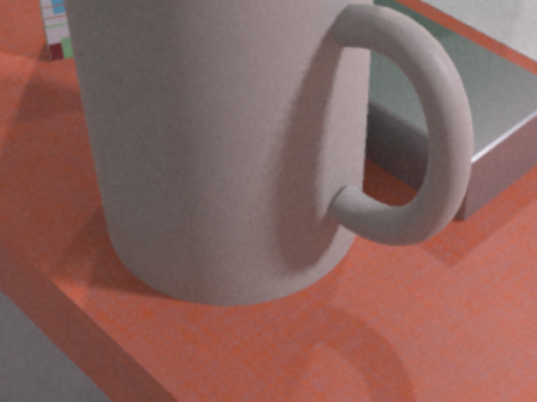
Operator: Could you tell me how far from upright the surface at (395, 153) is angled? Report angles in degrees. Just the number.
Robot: 0
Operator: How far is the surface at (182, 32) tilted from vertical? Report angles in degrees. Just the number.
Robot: 0
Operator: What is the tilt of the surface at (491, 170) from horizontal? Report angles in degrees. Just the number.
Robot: 90
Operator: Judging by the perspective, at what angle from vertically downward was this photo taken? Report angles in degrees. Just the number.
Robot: 46
